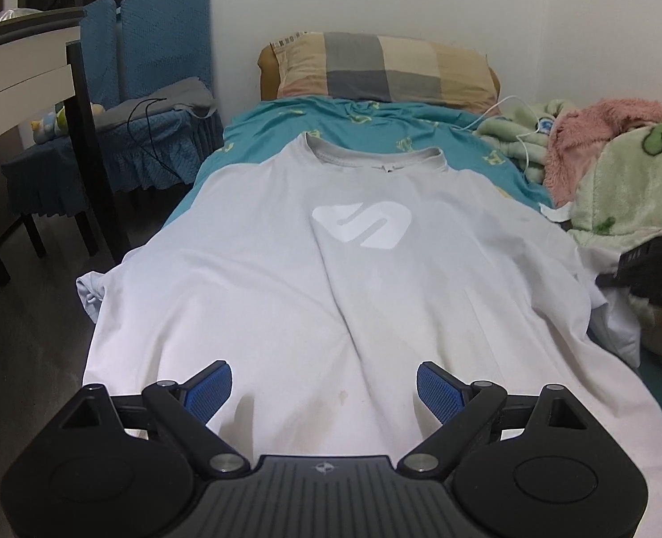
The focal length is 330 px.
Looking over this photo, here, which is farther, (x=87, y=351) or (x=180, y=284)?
(x=87, y=351)

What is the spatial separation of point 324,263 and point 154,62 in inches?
48.12

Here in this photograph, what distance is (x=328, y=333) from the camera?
23.3 cm

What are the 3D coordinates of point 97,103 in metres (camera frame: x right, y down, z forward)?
(-0.879, -0.646, 0.917)

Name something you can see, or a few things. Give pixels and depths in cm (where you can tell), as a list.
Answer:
- teal bed sheet (366, 118): 70.1 cm
- checked pillow (389, 67): 83.7 cm
- fuzzy blanket (615, 189)

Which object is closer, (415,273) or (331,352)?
(331,352)

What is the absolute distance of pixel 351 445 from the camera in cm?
16.8

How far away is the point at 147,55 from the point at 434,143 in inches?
43.35

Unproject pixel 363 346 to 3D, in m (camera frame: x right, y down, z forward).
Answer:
(0.022, 0.053, 0.222)

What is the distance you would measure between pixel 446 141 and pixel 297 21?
787 mm

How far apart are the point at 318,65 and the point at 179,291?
850 millimetres

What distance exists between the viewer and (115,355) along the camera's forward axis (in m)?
0.215

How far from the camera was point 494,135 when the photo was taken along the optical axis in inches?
26.66

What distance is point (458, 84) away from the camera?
2.819 ft

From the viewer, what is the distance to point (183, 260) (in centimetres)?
29.2

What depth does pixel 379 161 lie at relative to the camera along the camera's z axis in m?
0.494

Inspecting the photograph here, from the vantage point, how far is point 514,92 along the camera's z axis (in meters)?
1.081

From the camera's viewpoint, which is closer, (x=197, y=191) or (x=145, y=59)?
(x=197, y=191)
